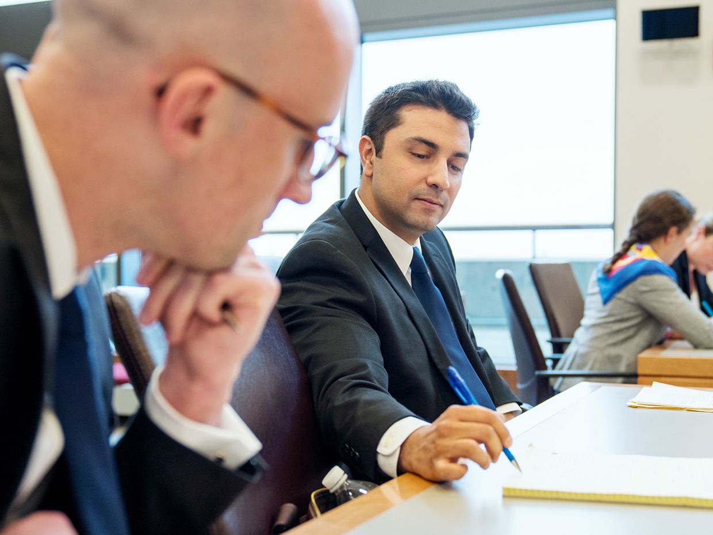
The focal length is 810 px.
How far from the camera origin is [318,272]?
1.62m

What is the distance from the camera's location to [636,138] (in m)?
5.05

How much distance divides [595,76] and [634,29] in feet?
1.26

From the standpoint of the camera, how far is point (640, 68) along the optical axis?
5.05 m

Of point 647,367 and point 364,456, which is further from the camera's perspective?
point 647,367

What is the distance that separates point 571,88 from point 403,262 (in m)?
3.86

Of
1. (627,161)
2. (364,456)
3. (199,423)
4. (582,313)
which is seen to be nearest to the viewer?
(199,423)

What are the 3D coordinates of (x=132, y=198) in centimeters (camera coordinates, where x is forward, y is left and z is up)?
(64, 18, 5)

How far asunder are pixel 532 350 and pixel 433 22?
302 centimetres

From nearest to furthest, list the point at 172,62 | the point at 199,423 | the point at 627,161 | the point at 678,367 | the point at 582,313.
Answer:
1. the point at 172,62
2. the point at 199,423
3. the point at 678,367
4. the point at 582,313
5. the point at 627,161

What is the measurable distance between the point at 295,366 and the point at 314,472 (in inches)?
7.1

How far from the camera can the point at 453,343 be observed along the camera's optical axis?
1.84 m

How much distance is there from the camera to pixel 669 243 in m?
3.53

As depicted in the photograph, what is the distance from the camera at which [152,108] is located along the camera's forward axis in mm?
624

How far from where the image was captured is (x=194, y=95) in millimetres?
617

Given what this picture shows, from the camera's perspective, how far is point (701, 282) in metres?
4.55

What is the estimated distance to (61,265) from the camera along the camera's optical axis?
0.62 metres

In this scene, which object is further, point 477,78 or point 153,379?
point 477,78

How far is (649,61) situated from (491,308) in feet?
6.31

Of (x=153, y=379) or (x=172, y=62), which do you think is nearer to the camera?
(x=172, y=62)

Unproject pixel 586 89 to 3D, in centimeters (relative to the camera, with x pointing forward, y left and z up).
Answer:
(532, -152, 118)

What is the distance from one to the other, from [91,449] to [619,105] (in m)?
4.90

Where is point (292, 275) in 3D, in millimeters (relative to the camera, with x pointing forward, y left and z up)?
(1648, 129, -17)
